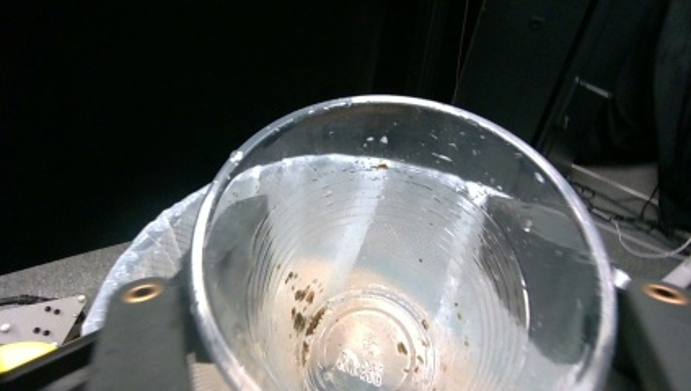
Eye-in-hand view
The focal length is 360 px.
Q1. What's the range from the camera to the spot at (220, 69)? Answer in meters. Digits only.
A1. 1.0

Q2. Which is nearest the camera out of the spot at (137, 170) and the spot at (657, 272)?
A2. spot at (137, 170)

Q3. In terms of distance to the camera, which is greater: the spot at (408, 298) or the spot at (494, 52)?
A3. spot at (494, 52)

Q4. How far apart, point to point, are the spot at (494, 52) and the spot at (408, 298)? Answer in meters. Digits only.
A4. 1.5

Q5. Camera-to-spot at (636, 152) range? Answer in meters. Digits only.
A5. 1.8

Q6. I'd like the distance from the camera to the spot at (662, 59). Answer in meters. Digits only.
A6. 1.6

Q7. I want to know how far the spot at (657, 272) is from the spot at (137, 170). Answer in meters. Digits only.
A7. 2.0

